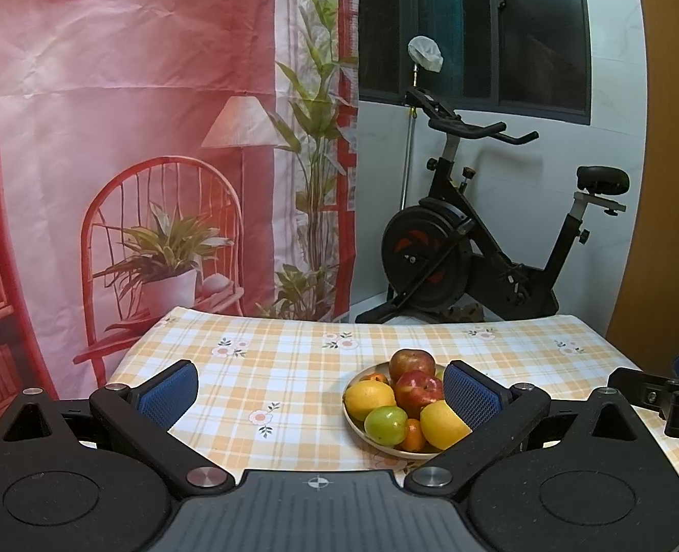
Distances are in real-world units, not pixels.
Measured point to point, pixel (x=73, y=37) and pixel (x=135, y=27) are 12.8 cm apart.
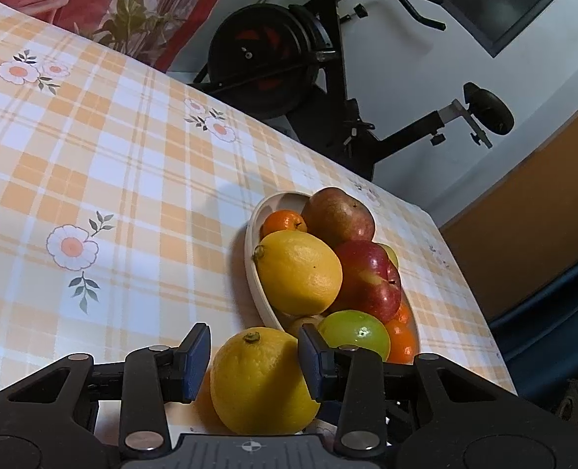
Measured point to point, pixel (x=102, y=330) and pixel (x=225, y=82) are 139.0 cm apart.
